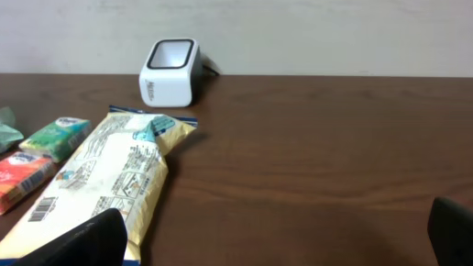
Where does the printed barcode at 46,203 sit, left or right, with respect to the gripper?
Left.
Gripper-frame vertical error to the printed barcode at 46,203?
11.6cm down.
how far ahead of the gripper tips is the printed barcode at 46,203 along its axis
15.1cm.
